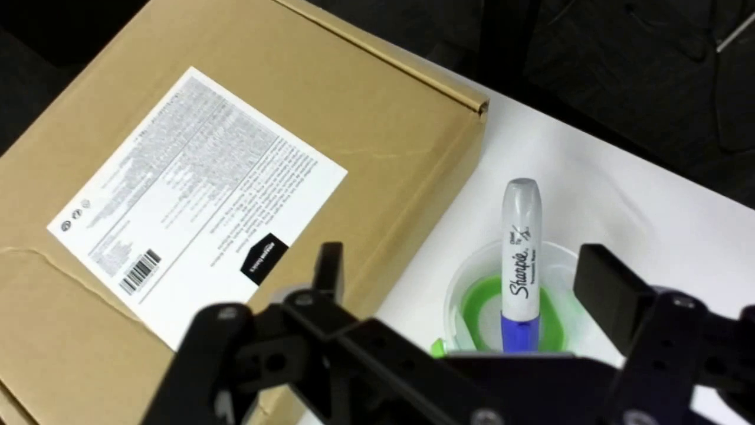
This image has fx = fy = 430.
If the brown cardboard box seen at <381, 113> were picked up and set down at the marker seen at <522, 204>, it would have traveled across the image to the right.
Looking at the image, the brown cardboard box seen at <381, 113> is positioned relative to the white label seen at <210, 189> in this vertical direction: up.
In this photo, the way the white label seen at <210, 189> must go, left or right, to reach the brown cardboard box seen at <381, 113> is right.
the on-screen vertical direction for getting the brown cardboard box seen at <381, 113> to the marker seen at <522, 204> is down
